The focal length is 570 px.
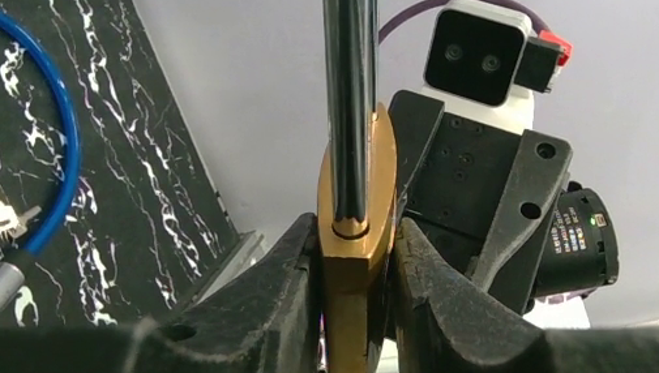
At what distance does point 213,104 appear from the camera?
774mm

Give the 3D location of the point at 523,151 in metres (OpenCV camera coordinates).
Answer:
(0.080, -0.014, 0.228)

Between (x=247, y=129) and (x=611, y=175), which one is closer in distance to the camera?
(x=611, y=175)

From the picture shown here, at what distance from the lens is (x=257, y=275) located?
10.1cm

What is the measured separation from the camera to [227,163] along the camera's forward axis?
797mm

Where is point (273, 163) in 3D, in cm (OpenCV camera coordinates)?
(-7.7, -3.3, 79.1)

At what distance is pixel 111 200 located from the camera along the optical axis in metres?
0.565

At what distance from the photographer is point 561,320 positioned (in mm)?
532

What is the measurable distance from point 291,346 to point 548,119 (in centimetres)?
67.0

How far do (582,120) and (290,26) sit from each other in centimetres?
38.7

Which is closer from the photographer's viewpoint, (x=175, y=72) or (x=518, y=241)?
(x=518, y=241)

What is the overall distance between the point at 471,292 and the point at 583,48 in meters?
0.654

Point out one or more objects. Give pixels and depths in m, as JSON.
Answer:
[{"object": "padlock", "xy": [355, 257], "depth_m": 0.112}]

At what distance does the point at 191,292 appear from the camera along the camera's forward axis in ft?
2.132

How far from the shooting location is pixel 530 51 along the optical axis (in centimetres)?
24.9

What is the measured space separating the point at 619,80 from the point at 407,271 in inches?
26.09

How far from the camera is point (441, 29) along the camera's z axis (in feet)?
0.848

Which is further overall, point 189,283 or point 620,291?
point 620,291
